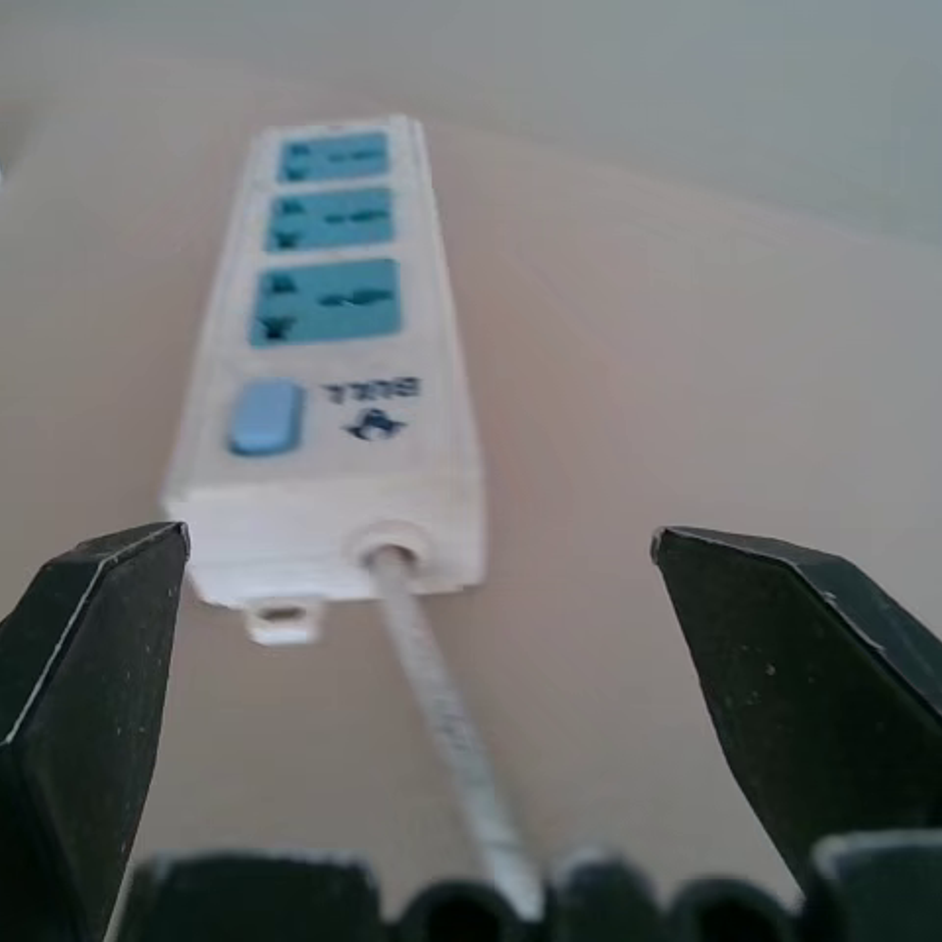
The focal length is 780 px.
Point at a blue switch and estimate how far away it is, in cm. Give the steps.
Location: (261, 417)
Edges: (232, 418), (301, 418)
Span in the image = 301 - 232 = 69 px
Actual span: about 1.5 cm
Distance from the camera = focal length * actual span / span in the image = 780 * 1.5 / 69 = 17.0 cm
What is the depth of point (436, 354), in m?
0.18
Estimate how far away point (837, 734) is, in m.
0.07
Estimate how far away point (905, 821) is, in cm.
6.1
